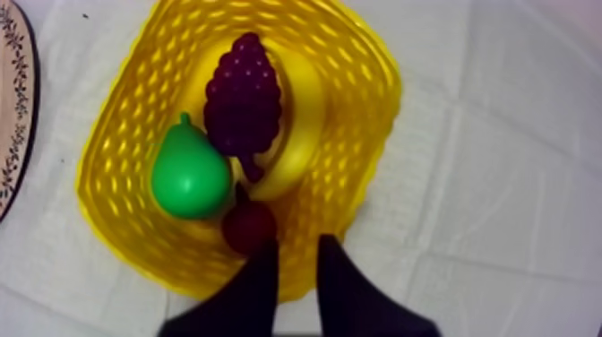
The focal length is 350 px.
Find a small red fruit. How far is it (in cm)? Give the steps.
Position in the image: (249, 226)
Edge pixels: (229, 246), (263, 203)
Size in pixels = sqrt((263 - 229)^2 + (246 - 203)^2) = 55 px
True size ≈ 4.4 cm
Depth = focal length * true size / size in pixels = 350 * 4.4 / 55 = 28.0 cm
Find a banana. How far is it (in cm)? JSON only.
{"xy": [300, 134], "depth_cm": 28.7}
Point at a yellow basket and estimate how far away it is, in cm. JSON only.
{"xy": [367, 98], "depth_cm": 25.3}
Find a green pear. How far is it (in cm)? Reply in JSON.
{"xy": [188, 175], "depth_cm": 23.9}
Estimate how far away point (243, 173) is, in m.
0.288
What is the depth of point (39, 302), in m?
0.257
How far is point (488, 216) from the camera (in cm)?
35.6
